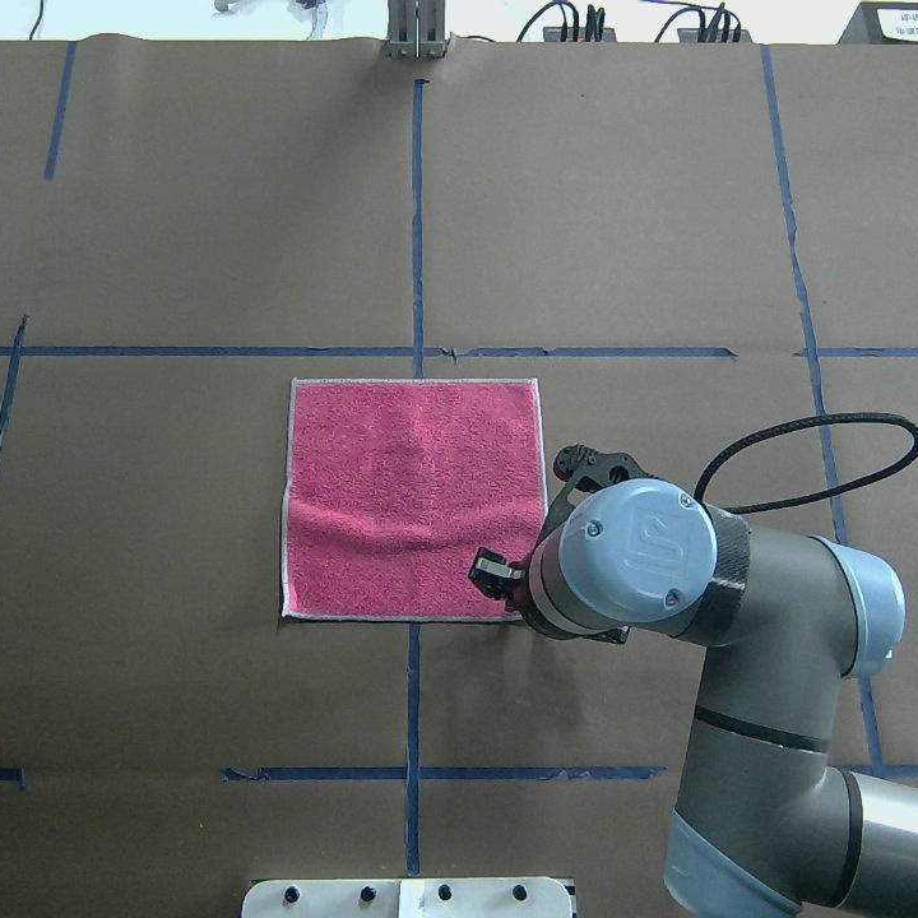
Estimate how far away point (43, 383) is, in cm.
88.4
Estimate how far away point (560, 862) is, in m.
0.73
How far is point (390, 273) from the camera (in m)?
0.93
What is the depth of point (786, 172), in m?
0.98
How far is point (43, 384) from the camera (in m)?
0.88
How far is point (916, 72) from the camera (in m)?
1.03
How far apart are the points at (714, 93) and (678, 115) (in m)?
0.06
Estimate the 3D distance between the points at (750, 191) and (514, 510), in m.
0.46
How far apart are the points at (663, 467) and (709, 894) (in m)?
0.44
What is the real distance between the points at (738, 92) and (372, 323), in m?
0.51
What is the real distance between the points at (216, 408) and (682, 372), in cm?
46.5
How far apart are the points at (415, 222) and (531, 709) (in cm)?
51.3
